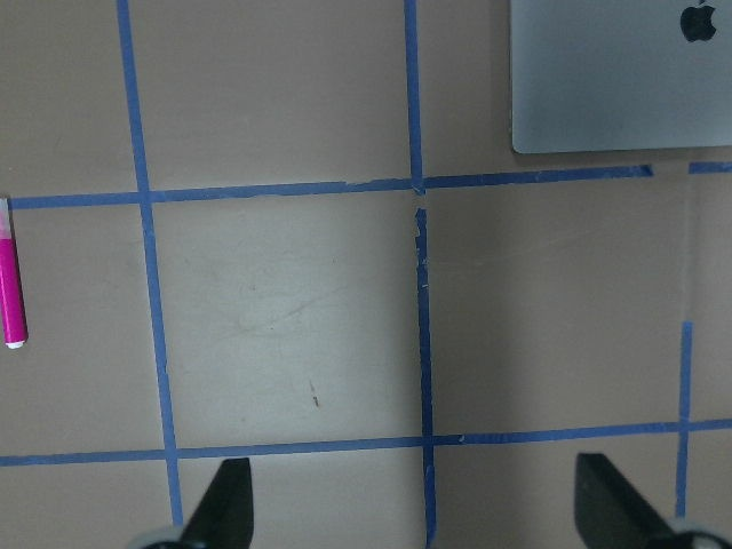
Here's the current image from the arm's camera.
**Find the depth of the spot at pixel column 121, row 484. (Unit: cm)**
approximately 50.3 cm

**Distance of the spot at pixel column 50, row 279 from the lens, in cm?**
approximately 47.5 cm

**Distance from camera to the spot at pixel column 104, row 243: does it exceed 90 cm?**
no

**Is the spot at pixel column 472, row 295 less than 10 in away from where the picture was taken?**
no

